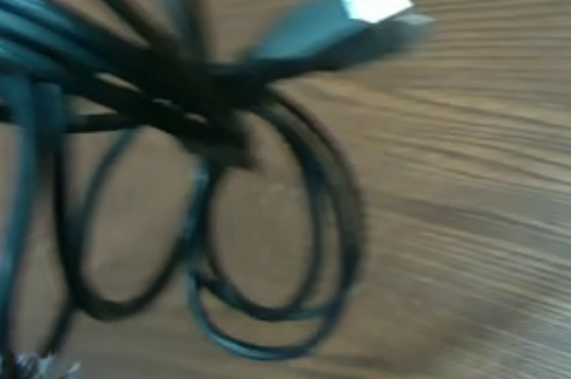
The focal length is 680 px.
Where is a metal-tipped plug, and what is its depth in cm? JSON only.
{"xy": [357, 26], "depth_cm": 16.4}
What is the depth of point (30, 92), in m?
0.126
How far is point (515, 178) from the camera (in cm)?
37.9
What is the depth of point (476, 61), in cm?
43.1
